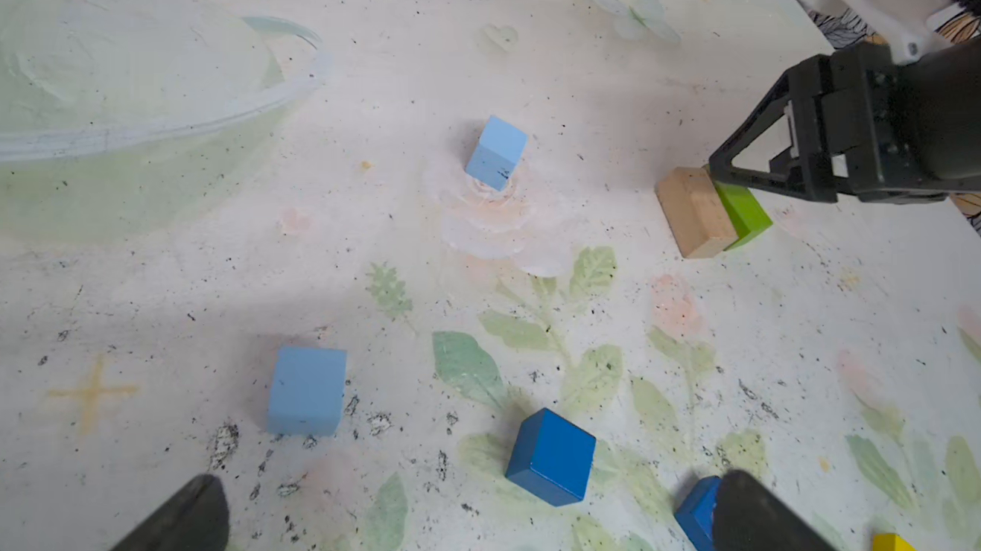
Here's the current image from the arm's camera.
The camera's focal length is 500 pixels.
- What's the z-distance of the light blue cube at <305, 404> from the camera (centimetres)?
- 21.6 cm.
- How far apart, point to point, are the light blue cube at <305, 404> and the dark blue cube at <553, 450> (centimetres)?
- 11.7 cm.
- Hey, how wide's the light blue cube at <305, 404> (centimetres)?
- 3.0 cm.
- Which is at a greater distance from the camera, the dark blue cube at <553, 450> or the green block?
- The green block.
